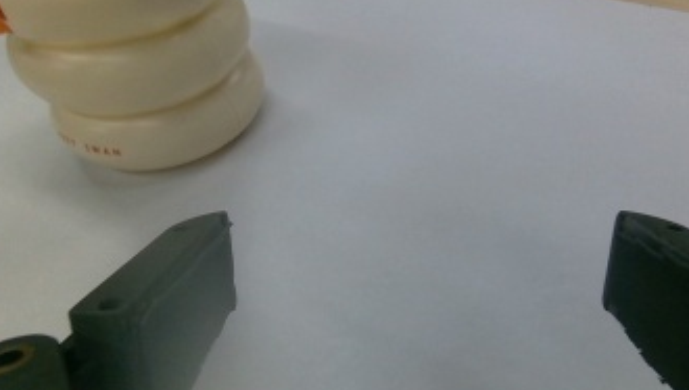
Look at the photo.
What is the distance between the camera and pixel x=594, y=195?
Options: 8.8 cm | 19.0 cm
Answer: 19.0 cm
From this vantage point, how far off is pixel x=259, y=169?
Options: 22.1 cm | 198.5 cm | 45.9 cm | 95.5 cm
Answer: 22.1 cm
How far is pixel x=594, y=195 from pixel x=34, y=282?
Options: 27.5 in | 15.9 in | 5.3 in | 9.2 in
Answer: 9.2 in
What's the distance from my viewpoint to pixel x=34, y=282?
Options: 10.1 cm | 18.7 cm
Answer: 18.7 cm
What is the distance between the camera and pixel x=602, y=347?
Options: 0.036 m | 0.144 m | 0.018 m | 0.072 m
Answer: 0.144 m
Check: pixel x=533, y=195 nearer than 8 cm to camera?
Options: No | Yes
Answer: No
